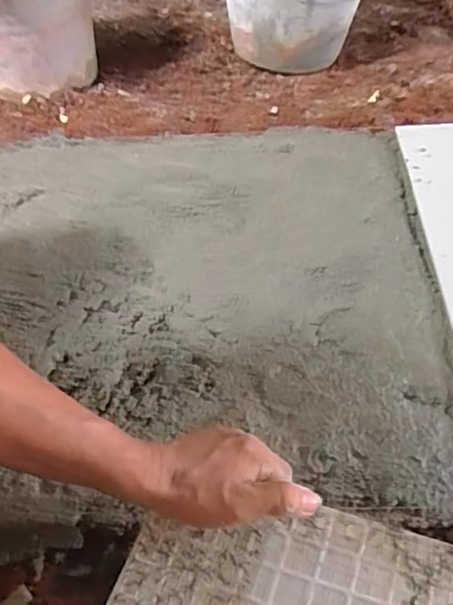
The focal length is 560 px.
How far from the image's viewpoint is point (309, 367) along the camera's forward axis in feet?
1.806

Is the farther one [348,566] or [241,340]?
[241,340]

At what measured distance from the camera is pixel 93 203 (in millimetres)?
795

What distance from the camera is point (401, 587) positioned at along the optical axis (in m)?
0.340

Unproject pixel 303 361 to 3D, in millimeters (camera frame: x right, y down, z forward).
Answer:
(79, 63, 558)

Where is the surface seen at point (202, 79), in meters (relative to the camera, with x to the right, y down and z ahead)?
(-0.037, -0.377, 1.060)

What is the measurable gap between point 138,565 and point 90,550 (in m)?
0.109

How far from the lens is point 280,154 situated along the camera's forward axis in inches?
33.29

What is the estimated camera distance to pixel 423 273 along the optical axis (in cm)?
64.3

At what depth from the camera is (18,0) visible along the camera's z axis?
91.0 centimetres

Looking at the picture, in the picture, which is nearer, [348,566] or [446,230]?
[348,566]

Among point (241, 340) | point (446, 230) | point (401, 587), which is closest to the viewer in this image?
point (401, 587)

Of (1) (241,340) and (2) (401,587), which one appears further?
(1) (241,340)

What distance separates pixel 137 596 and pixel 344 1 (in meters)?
0.973

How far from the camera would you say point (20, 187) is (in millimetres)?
836

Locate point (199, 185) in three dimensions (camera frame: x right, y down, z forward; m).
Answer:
(-0.034, -0.151, 0.808)

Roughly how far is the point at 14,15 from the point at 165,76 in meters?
0.255

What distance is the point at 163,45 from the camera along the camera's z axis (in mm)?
1168

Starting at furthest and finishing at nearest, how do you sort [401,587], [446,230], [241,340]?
[446,230]
[241,340]
[401,587]

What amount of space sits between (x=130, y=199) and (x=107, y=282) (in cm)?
16.5

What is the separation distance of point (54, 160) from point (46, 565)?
60.3 cm

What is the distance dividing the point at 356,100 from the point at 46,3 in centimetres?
50.0

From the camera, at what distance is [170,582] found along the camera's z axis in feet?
1.174
